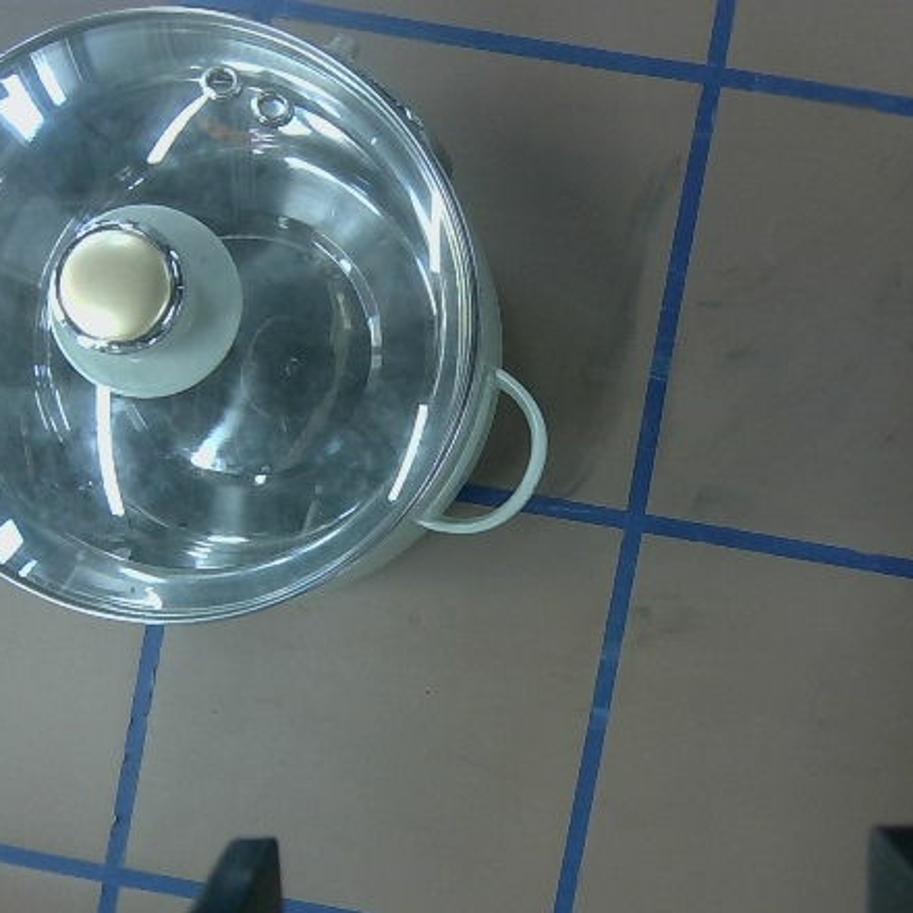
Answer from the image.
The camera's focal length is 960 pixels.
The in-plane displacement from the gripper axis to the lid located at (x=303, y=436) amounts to 10.3 centimetres left and 6.0 centimetres up.
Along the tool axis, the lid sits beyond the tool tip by 30.0 centimetres.
